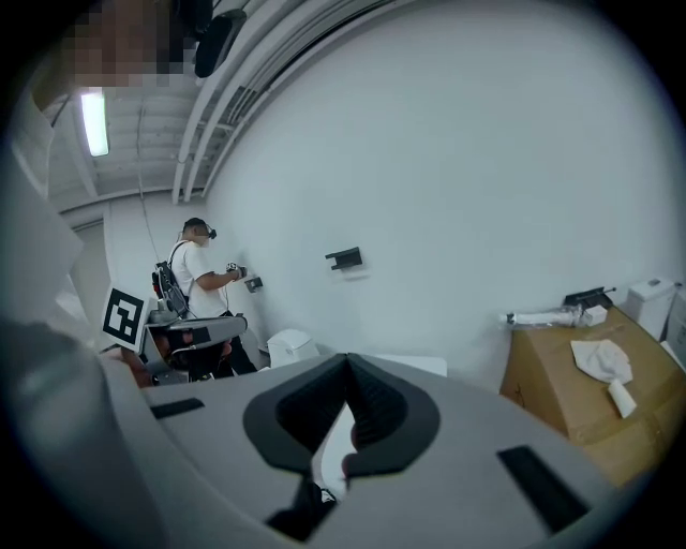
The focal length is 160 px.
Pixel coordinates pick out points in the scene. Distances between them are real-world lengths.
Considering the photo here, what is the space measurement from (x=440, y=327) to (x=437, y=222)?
517 mm

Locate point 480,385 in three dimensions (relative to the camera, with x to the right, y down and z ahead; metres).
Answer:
(0.791, 0.643, 0.684)

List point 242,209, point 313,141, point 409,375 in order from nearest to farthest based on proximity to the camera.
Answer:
point 409,375 → point 313,141 → point 242,209

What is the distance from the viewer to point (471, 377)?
2.330 ft

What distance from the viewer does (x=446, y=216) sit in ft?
1.967

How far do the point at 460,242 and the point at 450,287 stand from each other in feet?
0.685

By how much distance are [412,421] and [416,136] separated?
881 mm

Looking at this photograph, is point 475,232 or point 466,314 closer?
point 475,232

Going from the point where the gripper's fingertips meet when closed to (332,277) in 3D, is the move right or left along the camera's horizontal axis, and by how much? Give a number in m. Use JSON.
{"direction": "left", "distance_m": 0.084}

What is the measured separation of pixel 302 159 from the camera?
2.813ft

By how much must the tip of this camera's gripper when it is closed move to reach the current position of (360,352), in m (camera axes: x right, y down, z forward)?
(0.101, 0.474, 0.964)

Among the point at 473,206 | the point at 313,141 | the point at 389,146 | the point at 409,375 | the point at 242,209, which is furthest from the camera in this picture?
the point at 242,209

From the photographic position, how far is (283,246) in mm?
1159

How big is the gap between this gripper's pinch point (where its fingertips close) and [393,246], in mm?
719

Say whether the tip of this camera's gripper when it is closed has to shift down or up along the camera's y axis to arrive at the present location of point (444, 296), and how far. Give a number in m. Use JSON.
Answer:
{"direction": "down", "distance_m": 0.039}

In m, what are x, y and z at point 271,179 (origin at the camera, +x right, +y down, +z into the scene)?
(-0.566, -0.732, 1.039)

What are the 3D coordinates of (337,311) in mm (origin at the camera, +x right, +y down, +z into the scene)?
(-68, 232, 1069)

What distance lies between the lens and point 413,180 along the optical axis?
0.621 metres

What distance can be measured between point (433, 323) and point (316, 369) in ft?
2.742

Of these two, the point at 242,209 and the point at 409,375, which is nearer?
the point at 409,375

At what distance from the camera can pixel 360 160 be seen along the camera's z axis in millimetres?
700

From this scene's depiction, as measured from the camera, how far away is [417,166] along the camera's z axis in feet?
1.938

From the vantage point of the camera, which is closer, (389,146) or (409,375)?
(409,375)

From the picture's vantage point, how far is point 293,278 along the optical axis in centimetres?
120.4

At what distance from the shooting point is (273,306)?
1476 millimetres

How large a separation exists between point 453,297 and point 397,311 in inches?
11.79

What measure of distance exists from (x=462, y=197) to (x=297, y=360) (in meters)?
1.238
